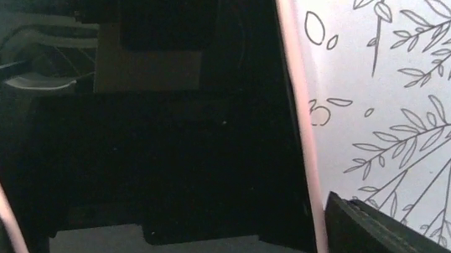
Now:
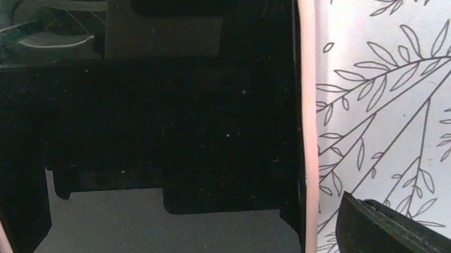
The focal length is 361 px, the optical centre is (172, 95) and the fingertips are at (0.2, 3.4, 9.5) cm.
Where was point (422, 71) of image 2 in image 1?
[447, 134]
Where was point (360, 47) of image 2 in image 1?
[395, 113]
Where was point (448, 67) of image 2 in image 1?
out of view
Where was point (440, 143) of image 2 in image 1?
out of view
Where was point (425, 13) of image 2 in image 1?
[448, 86]
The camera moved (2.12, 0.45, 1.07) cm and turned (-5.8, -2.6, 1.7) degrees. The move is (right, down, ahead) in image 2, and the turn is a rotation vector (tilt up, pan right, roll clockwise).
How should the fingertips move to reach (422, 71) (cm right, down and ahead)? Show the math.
Same point in image 1: (447, 134)
Lens distortion: small
Corrected for the turn = (447, 134) rotated by (5.8, 2.6, -1.7) degrees = (473, 89)
Shift in x = 473 − 422 = 51 px
Pixels from centre = 473 − 172 = 301 px
Depth = (focal length × move right − pixels from centre × move ahead) ÷ shift = (361 × 2.12 − 301 × 1.07) ÷ 51 = (765.32 − 322.07) ÷ 51 = 443.25 ÷ 51 = 8.7 cm
Right of the camera = (x − centre x) × depth ÷ focal length = (422 − 172) × 8.7 ÷ 361 = 6.0 cm
Down from the camera = (y − centre y) × depth ÷ focal length = (71 − 95) × 8.7 ÷ 361 = -0.6 cm
Offset = (right, down, depth) − fingertips = (6.0, -0.6, 8.7) − (0.2, 3.4, 9.5) = (5.8, -4.0, -0.8) cm
Between the fingers? no
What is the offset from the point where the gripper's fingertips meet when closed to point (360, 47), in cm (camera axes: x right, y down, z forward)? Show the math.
Same point in image 1: (395, 113)
Lens distortion: small
Corrected for the turn = (395, 113) rotated by (5.8, 2.6, -1.7) degrees = (418, 69)
Shift in x = 418 − 360 = 58 px
Pixels from centre = 418 − 172 = 246 px
Depth = (focal length × move right − pixels from centre × move ahead) ÷ shift = (361 × 2.12 − 246 × 1.07) ÷ 58 = (765.32 − 263.22) ÷ 58 = 502.1 ÷ 58 = 8.7 cm
Right of the camera = (x − centre x) × depth ÷ focal length = (360 − 172) × 8.7 ÷ 361 = 4.5 cm
Down from the camera = (y − centre y) × depth ÷ focal length = (47 − 95) × 8.7 ÷ 361 = -1.2 cm
Offset = (right, down, depth) − fingertips = (4.5, -1.2, 8.7) − (0.2, 3.4, 9.5) = (4.3, -4.6, -0.8) cm
Between the fingers? no
